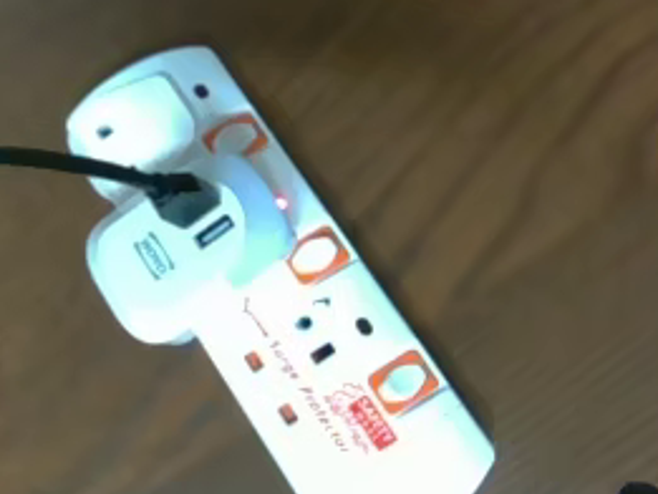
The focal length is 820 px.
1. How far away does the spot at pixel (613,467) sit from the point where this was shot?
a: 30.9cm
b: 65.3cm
a
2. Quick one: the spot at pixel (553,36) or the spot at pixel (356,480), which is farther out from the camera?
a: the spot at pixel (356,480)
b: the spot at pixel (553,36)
b
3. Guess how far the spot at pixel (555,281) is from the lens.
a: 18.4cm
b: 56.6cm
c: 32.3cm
c
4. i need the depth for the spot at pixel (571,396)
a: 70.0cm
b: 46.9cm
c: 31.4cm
c
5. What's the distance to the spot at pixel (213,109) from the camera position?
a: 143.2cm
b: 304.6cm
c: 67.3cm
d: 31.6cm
d
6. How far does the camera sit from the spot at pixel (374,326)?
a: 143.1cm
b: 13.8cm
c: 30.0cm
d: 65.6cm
c
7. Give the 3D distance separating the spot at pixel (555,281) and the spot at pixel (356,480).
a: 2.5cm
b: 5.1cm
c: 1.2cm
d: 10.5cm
d
